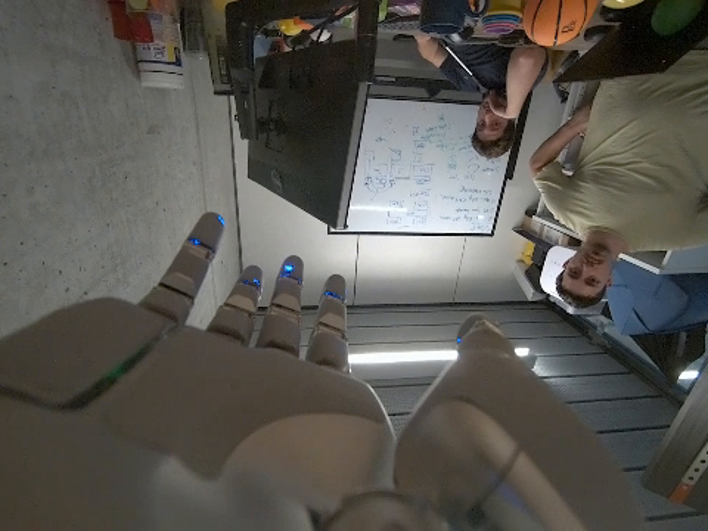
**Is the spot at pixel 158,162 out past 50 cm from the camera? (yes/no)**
yes

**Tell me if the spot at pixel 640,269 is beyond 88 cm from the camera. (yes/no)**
yes

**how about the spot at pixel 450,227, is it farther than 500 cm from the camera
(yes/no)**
no

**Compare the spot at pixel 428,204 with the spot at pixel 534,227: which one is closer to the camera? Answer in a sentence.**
Looking at the spot at pixel 428,204 and the spot at pixel 534,227, what sits nearer the lens is the spot at pixel 428,204.

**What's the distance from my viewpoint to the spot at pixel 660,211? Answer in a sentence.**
The spot at pixel 660,211 has a depth from the camera of 117 cm.

